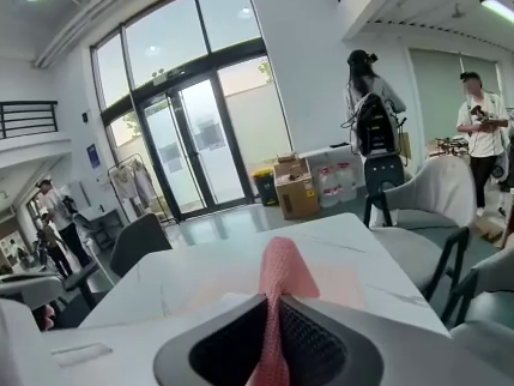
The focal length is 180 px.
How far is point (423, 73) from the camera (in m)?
2.123
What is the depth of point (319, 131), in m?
2.509
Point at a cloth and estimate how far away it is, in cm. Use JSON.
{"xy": [283, 275], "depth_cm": 8.6}
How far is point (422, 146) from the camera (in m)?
2.530
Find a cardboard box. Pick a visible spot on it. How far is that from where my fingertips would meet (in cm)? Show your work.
Where the fingertips would meet: pixel (265, 293), depth ≈ 10.7 cm
Cardboard box: pixel (294, 181), depth ≈ 214.1 cm
Ahead = object depth − fingertip depth = 214.1 − 10.7 = 203.4 cm
Right of the fingertips ≈ 21.5 cm
Down from the fingertips ≈ -36.4 cm
Distance = √(ahead² + right² + down²) = √(203.4² + 21.5² + (-36.4)²) = 207.7 cm
